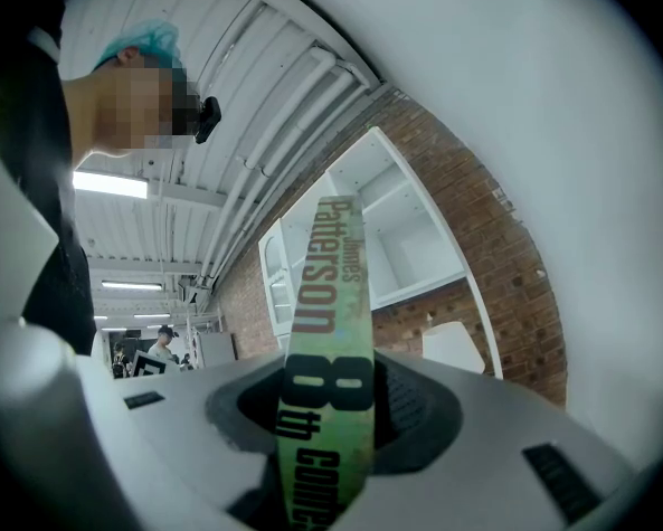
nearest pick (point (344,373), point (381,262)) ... Point (344,373)
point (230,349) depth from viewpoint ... 233 centimetres
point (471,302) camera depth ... 57 centimetres
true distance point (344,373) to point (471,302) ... 76 centimetres
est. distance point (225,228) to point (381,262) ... 195 centimetres
